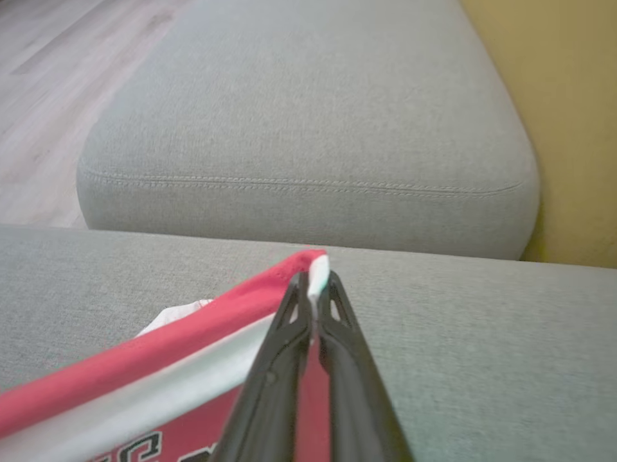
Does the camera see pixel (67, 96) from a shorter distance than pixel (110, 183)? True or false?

False

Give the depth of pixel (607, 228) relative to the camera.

Approximately 0.304 m

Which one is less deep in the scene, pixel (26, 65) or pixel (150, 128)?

Pixel (150, 128)

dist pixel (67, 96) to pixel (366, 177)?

Approximately 1.274 m

